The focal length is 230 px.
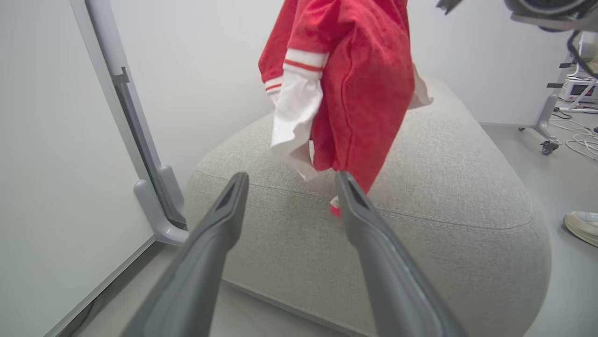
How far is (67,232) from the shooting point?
431mm

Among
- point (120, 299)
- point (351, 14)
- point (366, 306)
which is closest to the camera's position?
point (351, 14)

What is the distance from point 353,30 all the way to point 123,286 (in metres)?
0.775

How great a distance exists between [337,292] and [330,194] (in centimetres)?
14.8

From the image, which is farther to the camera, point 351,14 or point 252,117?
point 252,117

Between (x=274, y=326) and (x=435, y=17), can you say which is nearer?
(x=274, y=326)

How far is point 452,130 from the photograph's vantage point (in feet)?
1.318

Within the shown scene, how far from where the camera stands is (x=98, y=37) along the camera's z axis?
45.7 cm

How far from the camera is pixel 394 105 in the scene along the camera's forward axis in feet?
0.503

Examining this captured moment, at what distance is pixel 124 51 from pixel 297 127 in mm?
573

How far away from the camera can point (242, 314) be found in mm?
506

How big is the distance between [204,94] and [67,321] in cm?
66.1

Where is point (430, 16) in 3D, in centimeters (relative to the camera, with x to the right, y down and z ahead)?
(60.0, -66.0, 102.2)

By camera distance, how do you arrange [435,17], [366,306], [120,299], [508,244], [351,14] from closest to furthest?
[351,14] < [508,244] < [366,306] < [120,299] < [435,17]

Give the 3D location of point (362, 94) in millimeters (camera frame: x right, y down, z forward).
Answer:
(41, -44, 150)

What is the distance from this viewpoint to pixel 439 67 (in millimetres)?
1115

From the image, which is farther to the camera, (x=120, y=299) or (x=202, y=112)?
(x=202, y=112)

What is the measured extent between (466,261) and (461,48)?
3.866 feet

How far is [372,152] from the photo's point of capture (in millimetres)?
162

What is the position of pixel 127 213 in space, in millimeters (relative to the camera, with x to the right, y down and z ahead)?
(-423, 129, 551)

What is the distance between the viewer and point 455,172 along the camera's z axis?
29.9 centimetres

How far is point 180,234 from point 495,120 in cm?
151.3

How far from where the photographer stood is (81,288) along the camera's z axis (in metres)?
0.459
